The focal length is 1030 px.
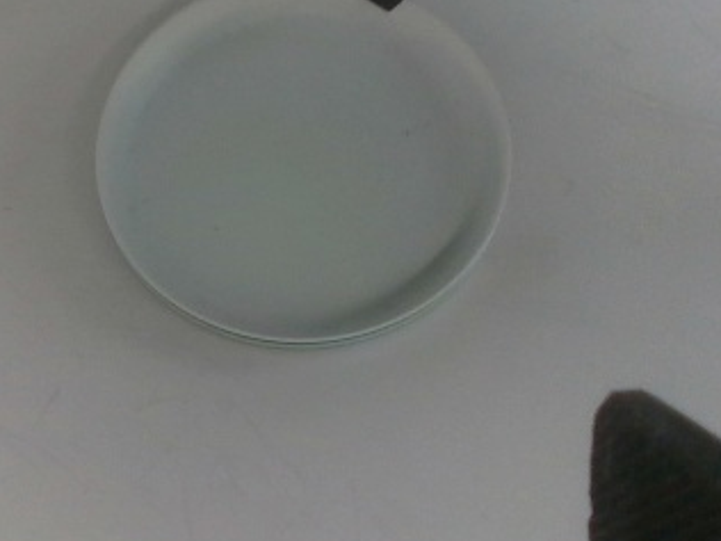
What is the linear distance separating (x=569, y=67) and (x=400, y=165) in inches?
4.20

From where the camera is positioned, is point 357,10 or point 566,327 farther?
point 357,10

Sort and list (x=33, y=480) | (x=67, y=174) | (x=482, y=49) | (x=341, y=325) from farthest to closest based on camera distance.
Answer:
(x=482, y=49)
(x=67, y=174)
(x=341, y=325)
(x=33, y=480)

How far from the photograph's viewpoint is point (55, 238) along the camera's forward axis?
48.6cm

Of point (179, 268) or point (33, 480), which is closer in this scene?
point (33, 480)

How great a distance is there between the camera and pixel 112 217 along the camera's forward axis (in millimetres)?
473

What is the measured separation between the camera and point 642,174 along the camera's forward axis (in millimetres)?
510

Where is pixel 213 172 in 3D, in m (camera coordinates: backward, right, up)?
(-0.501, -0.072, 0.048)

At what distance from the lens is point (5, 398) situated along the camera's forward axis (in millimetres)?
449

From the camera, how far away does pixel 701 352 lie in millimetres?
470

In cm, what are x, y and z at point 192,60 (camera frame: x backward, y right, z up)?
(-53.6, -8.8, 11.1)

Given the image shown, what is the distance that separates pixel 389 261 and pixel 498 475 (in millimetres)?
106

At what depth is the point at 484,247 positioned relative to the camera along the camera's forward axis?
0.47 m

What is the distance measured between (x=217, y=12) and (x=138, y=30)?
46 millimetres

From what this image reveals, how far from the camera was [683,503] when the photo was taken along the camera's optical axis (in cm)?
10.1

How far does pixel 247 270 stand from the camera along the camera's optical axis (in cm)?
47.6

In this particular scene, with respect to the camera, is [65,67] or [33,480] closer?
[33,480]

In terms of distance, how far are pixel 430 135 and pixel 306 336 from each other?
0.416 ft

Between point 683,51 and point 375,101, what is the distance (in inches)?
6.28

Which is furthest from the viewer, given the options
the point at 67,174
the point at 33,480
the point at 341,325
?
the point at 67,174

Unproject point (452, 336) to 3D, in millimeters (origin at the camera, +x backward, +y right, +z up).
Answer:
(-469, 41, -29)

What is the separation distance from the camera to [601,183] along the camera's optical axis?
0.51 m

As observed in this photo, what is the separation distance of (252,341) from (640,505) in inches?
13.94
